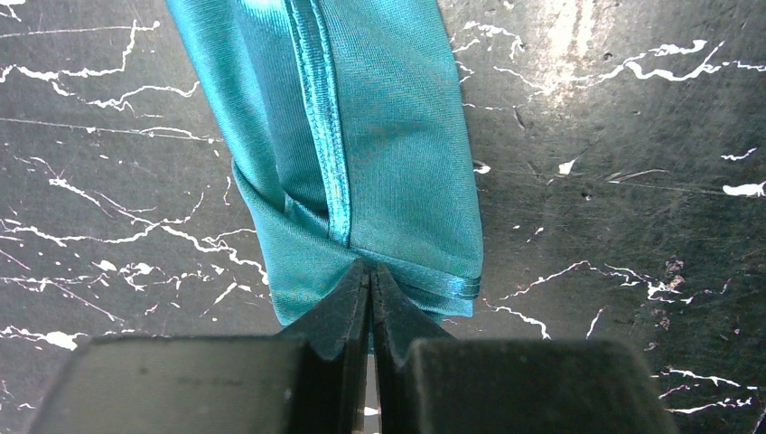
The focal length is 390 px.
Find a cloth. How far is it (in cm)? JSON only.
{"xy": [328, 72], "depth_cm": 12.7}
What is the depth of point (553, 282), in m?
0.157
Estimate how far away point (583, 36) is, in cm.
12.6
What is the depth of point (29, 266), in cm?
20.9
